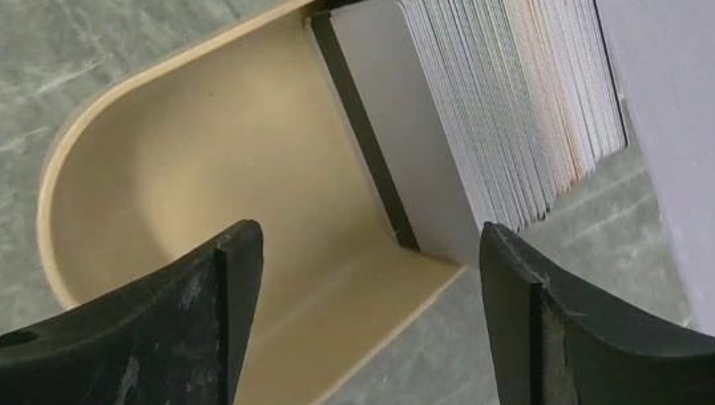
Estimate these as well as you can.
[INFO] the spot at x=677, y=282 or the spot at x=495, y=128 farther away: The spot at x=677, y=282.
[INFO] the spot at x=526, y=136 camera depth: 17.5 cm.
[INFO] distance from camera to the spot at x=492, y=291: 12.7 cm.
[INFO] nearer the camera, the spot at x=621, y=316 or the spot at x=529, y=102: The spot at x=621, y=316.
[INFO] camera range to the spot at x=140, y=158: 17.3 cm.
